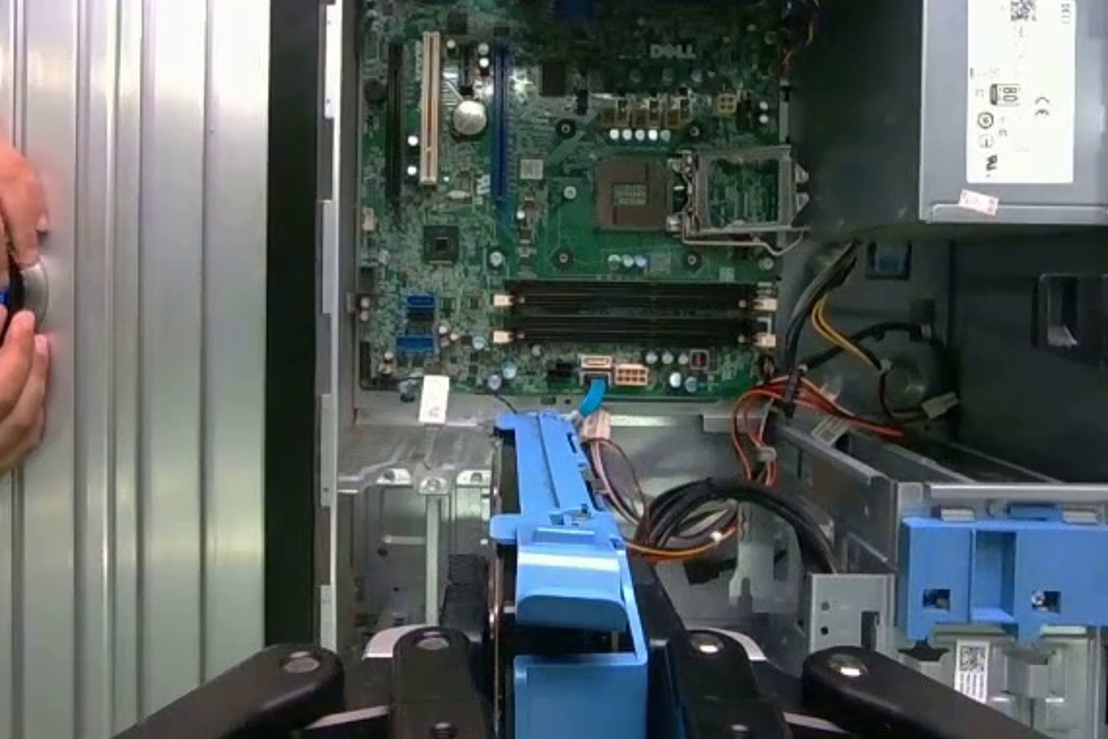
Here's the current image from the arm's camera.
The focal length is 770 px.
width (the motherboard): 24.5 cm
